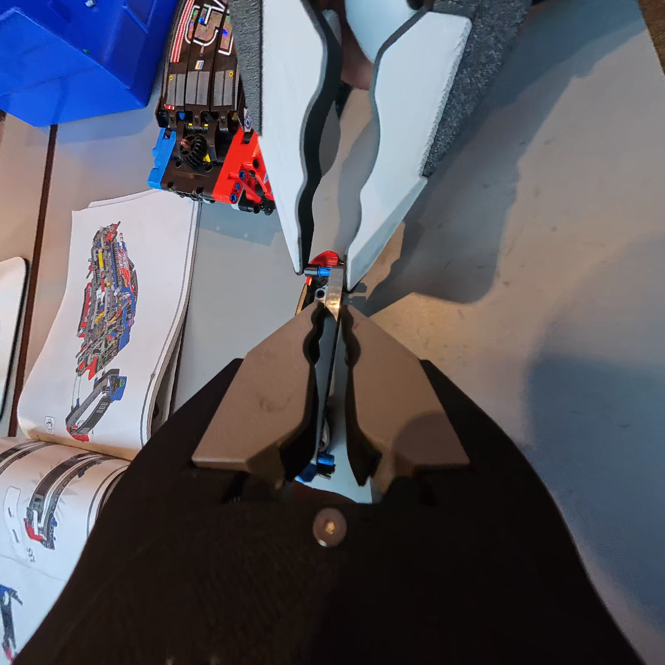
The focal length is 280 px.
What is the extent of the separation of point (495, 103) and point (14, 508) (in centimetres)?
42.7

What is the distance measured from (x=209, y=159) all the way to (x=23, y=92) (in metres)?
0.359

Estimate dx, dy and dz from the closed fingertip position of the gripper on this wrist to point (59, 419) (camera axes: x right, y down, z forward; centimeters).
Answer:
(-24.6, 9.3, 10.0)

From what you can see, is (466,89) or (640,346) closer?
(466,89)

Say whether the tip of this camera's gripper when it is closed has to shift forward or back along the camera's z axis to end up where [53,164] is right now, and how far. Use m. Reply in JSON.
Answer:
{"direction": "forward", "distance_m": 0.228}

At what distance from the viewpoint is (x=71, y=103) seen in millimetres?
335

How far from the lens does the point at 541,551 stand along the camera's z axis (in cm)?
5.0

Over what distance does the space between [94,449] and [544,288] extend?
0.347 m

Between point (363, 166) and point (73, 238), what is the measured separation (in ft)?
1.131

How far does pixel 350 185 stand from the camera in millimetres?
197

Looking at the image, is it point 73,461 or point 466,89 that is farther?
point 73,461

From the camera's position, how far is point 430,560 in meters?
0.046

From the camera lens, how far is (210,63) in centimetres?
17.1

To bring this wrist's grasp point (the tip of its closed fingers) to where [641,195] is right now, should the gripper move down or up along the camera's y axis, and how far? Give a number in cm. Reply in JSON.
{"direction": "up", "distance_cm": 5.1}

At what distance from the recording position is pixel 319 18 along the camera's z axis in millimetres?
93

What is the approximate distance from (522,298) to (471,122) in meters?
0.114

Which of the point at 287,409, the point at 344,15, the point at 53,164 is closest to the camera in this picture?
the point at 287,409

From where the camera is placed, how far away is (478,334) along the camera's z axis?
0.153m

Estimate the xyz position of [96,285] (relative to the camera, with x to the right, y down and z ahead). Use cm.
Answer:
(-25.1, -5.0, 29.6)

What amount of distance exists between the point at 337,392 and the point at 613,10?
0.850 ft

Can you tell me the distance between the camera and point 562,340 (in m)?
0.138

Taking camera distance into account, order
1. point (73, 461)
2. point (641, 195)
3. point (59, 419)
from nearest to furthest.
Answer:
point (641, 195)
point (73, 461)
point (59, 419)

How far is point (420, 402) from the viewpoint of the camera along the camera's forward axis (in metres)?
0.079

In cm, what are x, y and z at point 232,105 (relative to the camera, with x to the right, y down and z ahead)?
(-6.0, -13.6, 16.8)

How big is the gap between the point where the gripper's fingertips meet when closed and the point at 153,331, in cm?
18.0

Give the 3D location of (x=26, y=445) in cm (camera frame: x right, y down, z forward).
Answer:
(-26.8, 9.9, 24.4)
